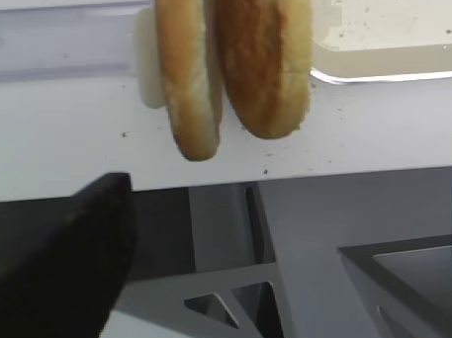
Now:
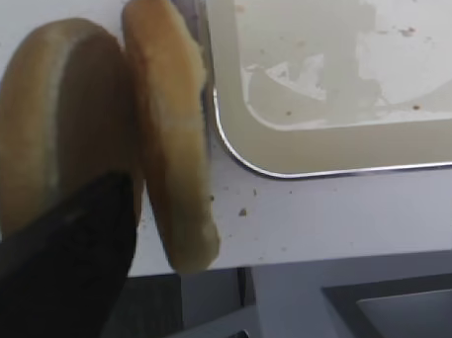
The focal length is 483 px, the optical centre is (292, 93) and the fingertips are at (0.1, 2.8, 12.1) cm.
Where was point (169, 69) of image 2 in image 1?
out of view
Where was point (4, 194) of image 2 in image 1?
[168, 34]
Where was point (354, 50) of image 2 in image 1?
out of view
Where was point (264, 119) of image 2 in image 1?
[320, 40]
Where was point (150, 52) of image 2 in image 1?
out of view
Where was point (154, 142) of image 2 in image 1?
[262, 18]
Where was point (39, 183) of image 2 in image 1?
[194, 27]
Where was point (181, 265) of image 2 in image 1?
[279, 123]
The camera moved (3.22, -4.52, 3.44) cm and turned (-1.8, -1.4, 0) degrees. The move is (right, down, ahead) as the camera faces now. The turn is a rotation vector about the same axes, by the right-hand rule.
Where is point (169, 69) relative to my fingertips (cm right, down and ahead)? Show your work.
Match in image 1: out of view, so can't triangulate
Depth by eye ≈ 12.5 cm
Right of the camera = (x - centre x) * depth / focal length = (169 - 292) * 12.5 / 483 = -3.2 cm
Down from the camera = (y - centre y) * depth / focal length = (69 - 93) * 12.5 / 483 = -0.6 cm
From the fingertips = (right, down, depth) - fingertips = (-3.2, -0.6, 12.5) - (0.1, 2.8, 12.1) = (-3.3, -3.4, 0.4) cm
Would the fingertips close on that exact spot? no
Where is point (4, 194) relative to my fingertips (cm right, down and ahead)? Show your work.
Match in image 1: (168, 34)
Lens distortion: small
Corrected for the turn = (168, 34) rotated by (1.8, 1.4, 0) degrees = (180, 19)
Shift in x = 180 - 4 = 176 px
Pixels from centre = 180 - 292 = -112 px
Depth = (focal length * move right - pixels from centre * move ahead) / shift = (483 * 3.22 - (-112) * 3.44) / 176 = (1555.26 - (-385.28)) / 176 = 1940.54 / 176 = 11.0 cm
Right of the camera = (x - centre x) * depth / focal length = (4 - 292) * 11.0 / 483 = -6.6 cm
Down from the camera = (y - centre y) * depth / focal length = (194 - 93) * 11.0 / 483 = 2.3 cm
From the fingertips = (right, down, depth) - fingertips = (-6.6, 2.3, 11.0) - (0.1, 2.8, 12.1) = (-6.7, -0.5, -1.1) cm
Would the fingertips close on that exact spot? no
